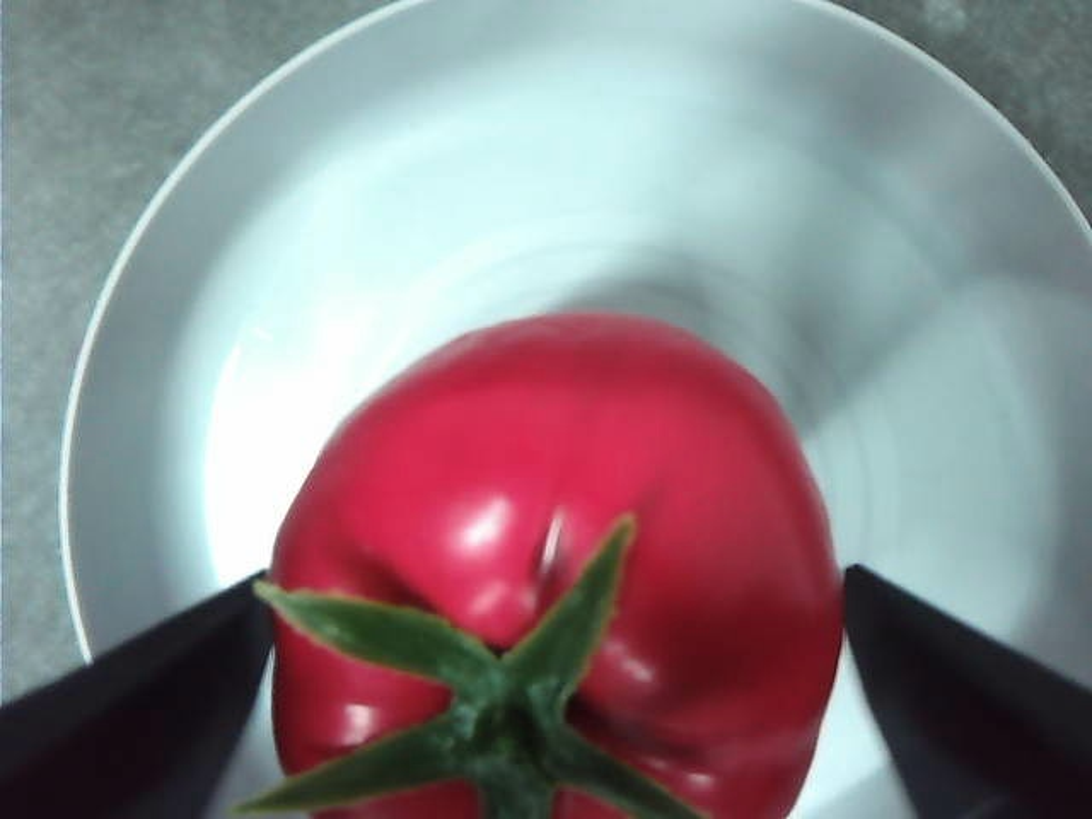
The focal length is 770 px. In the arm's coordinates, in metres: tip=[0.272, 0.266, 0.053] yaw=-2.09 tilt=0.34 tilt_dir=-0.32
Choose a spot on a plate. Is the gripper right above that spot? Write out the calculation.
Plate: pixel (429, 186)
Where the gripper would land: (565, 592)
Error right in the image ~ -0.027 m
Error up in the image ~ 0.069 m
Image right, in the arm's axes = (cos(yaw), sin(yaw)) = (cos(-2.09), sin(-2.09)) = (-0.496, -0.868)
Image up, in the arm's axes = (-sin(yaw), cos(yaw)) = (0.868, -0.496)
Move = error right * image right + error up * image up = -0.027 * (-0.496, -0.868) + 0.069 * (0.868, -0.496) = (0.073, -0.011) m
Goal = tip + move = (0.272, 0.266) + (0.073, -0.011) = (0.345, 0.255) m
Distance to move = sqrt(0.073**2 + (-0.011)**2) = 0.074 m
Lined up (within 0.02 m)? 0.074 >= 0.02, so no
